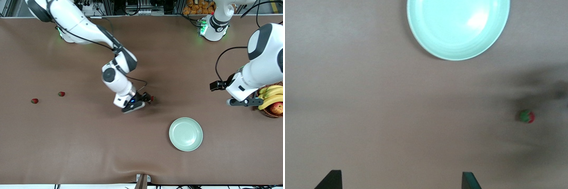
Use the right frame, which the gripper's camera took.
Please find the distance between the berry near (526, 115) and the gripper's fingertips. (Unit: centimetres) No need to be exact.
42 cm
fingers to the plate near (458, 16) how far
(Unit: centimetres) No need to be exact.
36 cm
